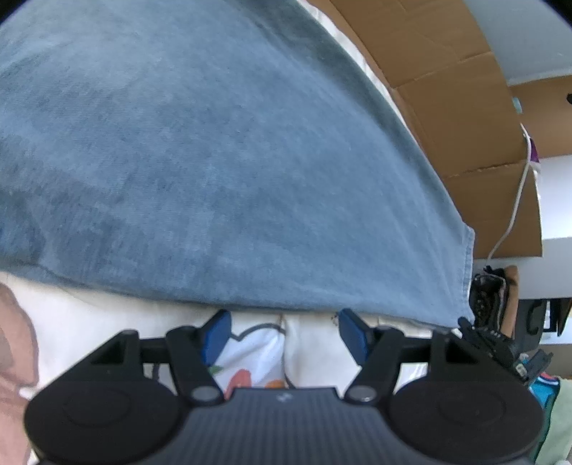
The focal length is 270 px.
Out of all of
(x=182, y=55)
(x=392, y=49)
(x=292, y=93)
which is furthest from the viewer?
(x=392, y=49)

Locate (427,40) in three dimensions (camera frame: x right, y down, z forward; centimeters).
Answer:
(24.2, -33.5, 32.2)

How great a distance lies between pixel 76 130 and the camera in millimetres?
90

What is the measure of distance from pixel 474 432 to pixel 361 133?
239 millimetres

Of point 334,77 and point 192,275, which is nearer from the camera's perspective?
point 192,275

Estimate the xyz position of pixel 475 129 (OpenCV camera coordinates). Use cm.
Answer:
(35.2, -19.8, 37.8)

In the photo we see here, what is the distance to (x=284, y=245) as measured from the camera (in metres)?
0.157

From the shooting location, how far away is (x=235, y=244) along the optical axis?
0.449 feet

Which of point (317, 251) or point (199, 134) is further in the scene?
point (317, 251)

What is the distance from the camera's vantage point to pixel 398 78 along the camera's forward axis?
0.403 meters

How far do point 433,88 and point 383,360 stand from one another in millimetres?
491

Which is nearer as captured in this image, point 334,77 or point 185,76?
point 185,76

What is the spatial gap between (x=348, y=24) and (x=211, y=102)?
38.2cm

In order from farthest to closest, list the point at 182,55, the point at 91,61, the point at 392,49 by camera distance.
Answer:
the point at 392,49
the point at 182,55
the point at 91,61

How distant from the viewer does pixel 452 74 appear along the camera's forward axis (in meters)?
0.339

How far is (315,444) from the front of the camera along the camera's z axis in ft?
0.133

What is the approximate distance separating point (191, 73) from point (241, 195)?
3.27 inches

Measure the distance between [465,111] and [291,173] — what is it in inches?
16.74

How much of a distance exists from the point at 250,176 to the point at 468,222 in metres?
0.574

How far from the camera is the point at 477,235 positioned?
51.8 centimetres

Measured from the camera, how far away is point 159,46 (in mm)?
118

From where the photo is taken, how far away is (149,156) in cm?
11.6

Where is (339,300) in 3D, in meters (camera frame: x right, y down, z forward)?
(0.038, 0.048, 0.183)
